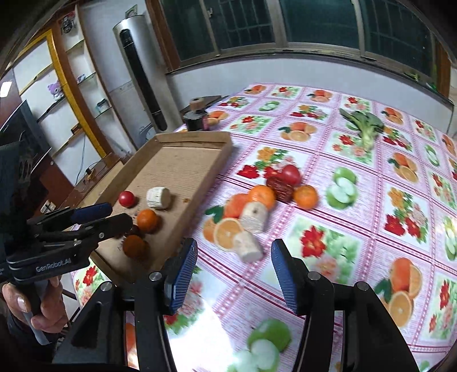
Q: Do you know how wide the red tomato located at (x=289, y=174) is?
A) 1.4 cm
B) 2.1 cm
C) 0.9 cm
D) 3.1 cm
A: D
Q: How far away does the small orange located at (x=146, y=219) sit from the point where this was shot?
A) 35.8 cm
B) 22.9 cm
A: B
